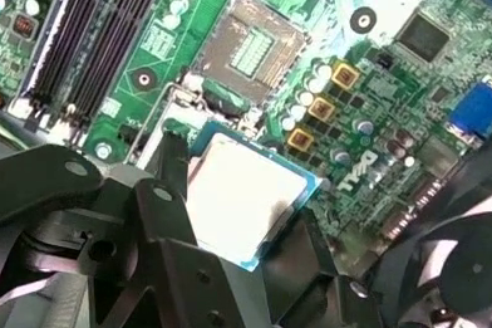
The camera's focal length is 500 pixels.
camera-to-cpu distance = 15 cm.
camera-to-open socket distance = 23 cm.
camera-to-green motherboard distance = 25 cm.
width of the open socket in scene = 4 cm.
